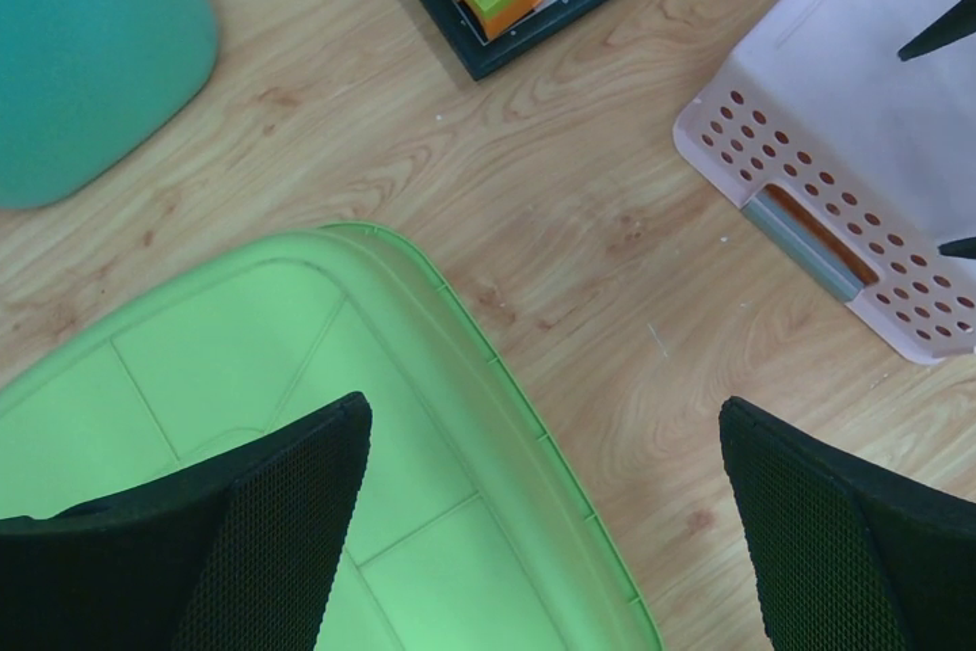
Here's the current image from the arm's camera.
How far is it, along the gripper's heading, from the fingertips to the green container @ (321, 315)? Answer in a sentence. -> The axial distance from the jaws to the green container @ (321, 315) is 8.9cm.
Identify whether the pink container @ (925, 152) is left or right of the gripper in the image. Answer in a sentence. -> The pink container @ (925, 152) is positioned to the gripper's right.
Is the green container @ (321, 315) on the gripper's right or left side? Answer in a sentence. -> Relative to my fingers, the green container @ (321, 315) is on my left.
how far forward along the approach axis is the pink container @ (925, 152) relative to the finger tips
Answer in a sentence. -> Along the tool axis, the pink container @ (925, 152) sits beyond the tool tip by 14.9cm.
